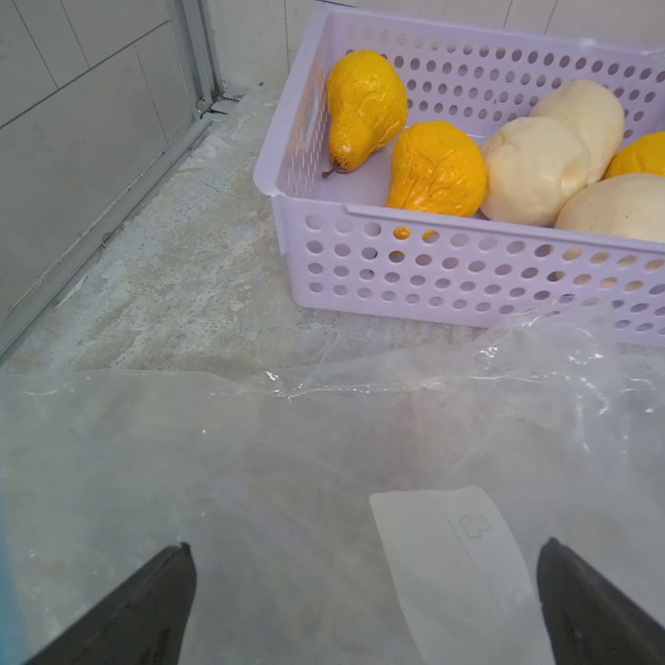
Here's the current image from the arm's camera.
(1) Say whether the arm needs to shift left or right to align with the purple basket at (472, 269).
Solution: right
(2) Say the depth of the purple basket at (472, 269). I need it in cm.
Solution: 20.8 centimeters
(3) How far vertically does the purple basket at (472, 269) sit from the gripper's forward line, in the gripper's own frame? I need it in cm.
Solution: up: 3.0 centimeters
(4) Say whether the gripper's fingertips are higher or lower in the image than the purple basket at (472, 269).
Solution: lower
